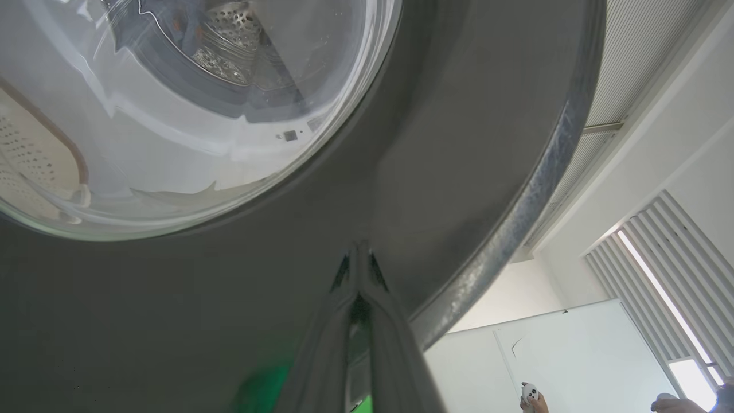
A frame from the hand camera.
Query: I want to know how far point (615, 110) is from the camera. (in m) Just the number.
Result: 1.66
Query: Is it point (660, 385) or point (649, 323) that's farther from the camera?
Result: point (649, 323)
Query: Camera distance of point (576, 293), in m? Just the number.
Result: 2.28
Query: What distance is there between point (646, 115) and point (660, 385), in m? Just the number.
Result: 1.42
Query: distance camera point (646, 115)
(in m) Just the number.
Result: 1.54
